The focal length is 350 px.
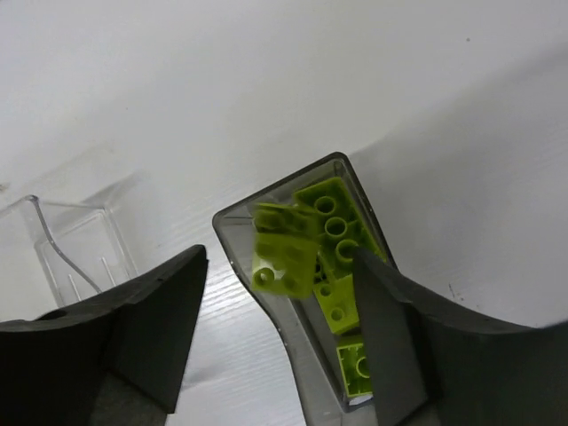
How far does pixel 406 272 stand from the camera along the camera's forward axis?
0.234m

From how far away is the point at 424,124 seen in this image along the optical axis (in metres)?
0.234

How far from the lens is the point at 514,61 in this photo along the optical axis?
22.6cm

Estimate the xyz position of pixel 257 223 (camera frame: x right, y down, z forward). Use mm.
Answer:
(-18, 7, 188)

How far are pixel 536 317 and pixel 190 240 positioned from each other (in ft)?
0.788

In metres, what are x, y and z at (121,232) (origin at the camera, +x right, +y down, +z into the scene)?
(-0.132, 0.017, 0.268)

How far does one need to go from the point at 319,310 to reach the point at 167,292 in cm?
15.4

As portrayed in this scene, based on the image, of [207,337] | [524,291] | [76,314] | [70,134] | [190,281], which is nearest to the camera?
[76,314]

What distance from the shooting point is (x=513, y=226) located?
8.83 inches

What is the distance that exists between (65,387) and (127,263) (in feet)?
0.732

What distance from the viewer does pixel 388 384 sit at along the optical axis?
0.309 feet

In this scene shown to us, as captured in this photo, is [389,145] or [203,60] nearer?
[389,145]

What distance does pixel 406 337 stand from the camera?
0.079m

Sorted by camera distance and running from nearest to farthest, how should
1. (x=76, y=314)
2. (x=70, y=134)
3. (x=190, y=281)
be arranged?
(x=76, y=314) < (x=190, y=281) < (x=70, y=134)

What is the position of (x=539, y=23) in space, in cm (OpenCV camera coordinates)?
(16.1, -12.2, 22.4)

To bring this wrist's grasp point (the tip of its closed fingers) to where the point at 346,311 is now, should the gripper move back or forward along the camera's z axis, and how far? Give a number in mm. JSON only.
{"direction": "forward", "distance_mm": 60}

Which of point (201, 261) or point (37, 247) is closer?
point (201, 261)

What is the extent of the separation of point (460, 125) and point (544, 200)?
72 millimetres

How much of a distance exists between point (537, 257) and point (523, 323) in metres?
0.043

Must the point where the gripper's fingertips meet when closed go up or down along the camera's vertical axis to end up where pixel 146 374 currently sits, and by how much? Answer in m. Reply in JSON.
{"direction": "down", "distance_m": 0.025}

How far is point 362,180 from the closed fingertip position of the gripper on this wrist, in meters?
0.113

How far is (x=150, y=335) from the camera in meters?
0.093

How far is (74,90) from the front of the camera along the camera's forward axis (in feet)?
0.907

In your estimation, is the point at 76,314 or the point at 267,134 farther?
the point at 267,134

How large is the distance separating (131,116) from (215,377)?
207 mm

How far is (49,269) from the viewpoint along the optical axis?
277mm

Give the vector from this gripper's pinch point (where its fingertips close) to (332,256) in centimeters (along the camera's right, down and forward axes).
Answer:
(3.0, 0.8, 6.1)
